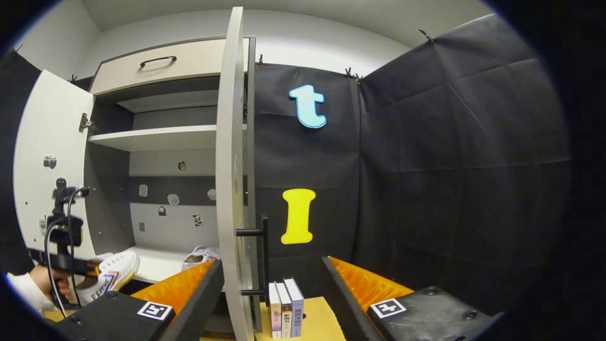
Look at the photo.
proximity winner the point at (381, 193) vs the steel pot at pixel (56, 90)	no steel pot in this image
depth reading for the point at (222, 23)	1022mm
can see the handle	yes
